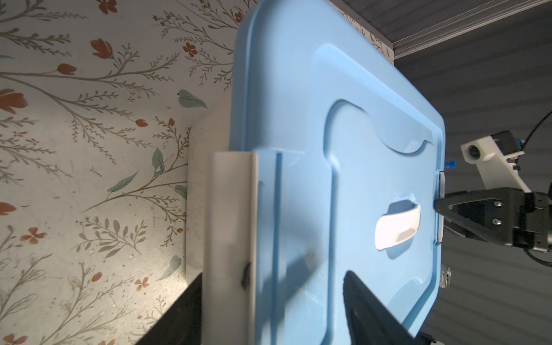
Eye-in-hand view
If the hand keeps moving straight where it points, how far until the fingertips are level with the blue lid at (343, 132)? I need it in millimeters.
roughly 50 millimeters
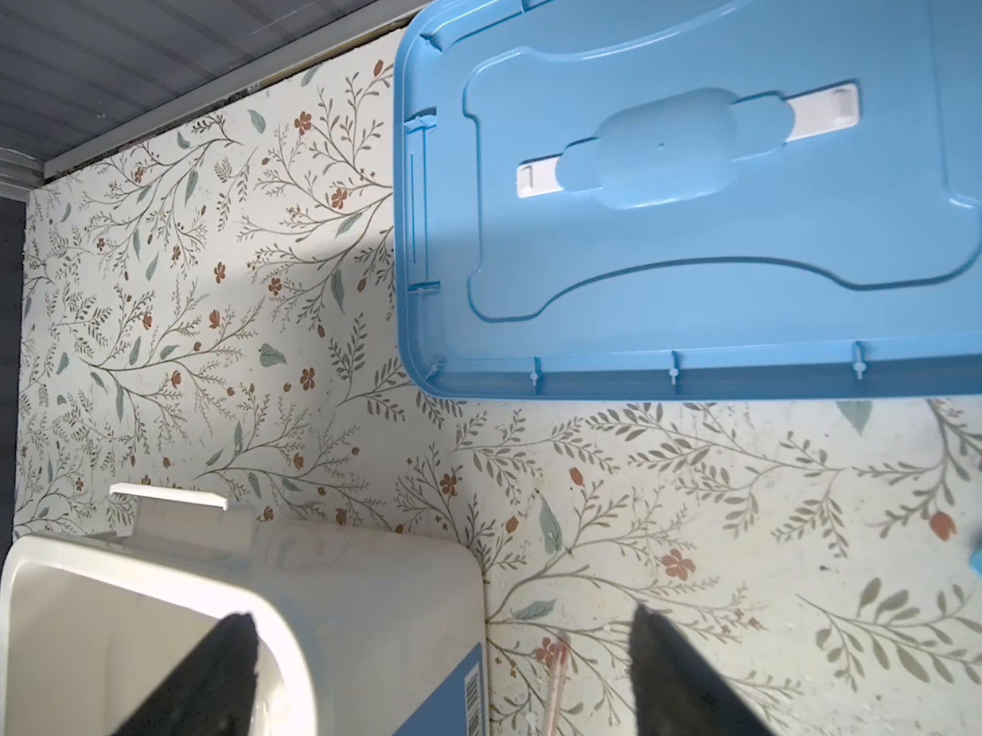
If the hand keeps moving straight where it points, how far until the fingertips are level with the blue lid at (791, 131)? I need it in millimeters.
roughly 204 millimeters
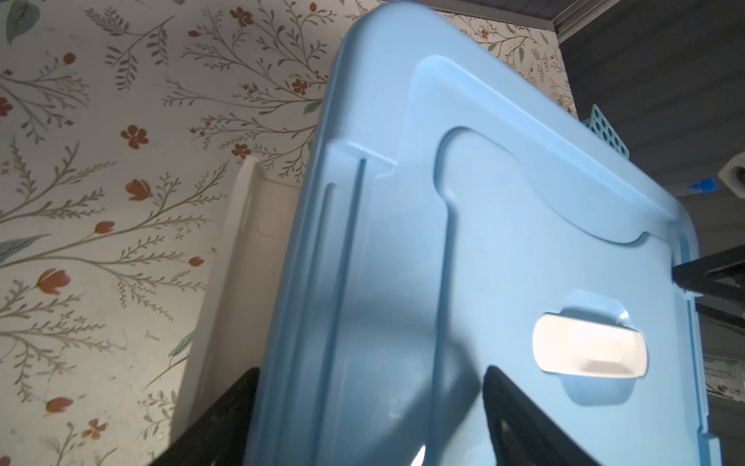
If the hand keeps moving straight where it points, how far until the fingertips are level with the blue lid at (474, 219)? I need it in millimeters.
roughly 37 millimeters
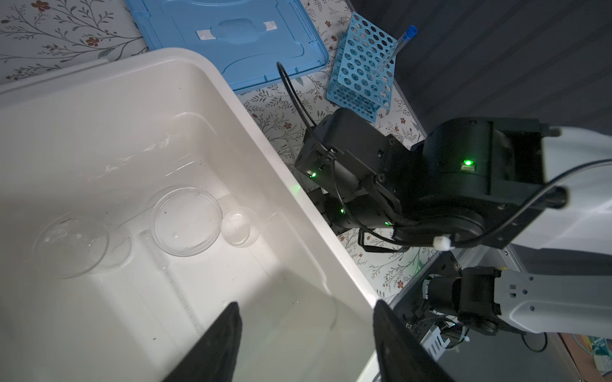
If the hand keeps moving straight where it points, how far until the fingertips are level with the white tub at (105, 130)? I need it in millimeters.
roughly 145 millimeters
